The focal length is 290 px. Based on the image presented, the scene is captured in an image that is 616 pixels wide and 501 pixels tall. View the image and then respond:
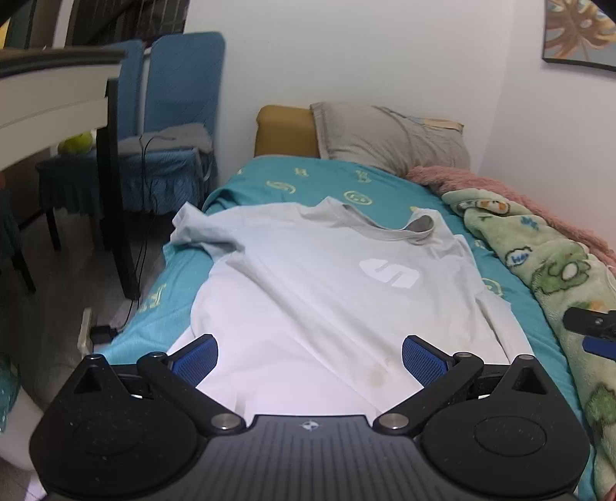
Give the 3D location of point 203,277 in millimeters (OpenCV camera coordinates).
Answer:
(-155, 12, 383)

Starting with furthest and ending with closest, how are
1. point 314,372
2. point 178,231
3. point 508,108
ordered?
point 508,108 > point 178,231 > point 314,372

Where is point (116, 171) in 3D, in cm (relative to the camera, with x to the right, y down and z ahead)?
(-53.3, -26.3, 60.5)

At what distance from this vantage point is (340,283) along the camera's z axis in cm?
38.2

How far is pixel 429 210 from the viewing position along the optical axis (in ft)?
1.818

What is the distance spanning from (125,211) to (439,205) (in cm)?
116.0

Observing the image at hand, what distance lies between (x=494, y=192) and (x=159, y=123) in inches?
54.89

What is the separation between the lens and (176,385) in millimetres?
73

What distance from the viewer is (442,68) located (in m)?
0.991

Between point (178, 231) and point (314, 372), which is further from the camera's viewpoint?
point (178, 231)

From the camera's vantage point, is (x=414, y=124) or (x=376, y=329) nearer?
(x=376, y=329)

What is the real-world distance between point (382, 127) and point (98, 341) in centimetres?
122.7

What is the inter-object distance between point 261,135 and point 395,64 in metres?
0.685

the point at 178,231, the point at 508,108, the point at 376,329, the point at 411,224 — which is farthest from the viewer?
the point at 508,108

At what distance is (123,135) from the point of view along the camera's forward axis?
3.404ft

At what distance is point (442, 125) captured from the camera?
1.063 meters

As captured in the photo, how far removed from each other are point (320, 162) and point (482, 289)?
2.260ft

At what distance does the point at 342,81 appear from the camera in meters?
1.052

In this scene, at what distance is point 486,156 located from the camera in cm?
120.2

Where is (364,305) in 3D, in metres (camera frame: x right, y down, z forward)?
(0.063, 0.045, 0.357)

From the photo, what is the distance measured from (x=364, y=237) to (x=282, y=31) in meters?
1.074

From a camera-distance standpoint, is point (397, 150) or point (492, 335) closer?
point (492, 335)

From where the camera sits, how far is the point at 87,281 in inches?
32.99
